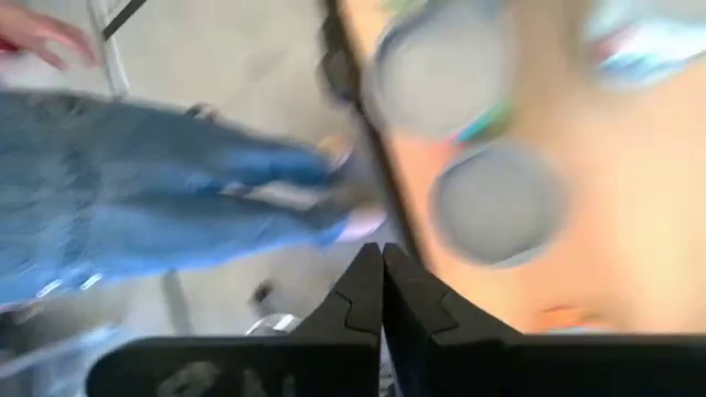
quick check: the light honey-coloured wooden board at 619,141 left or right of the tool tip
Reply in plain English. right
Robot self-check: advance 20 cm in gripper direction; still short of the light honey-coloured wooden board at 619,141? No
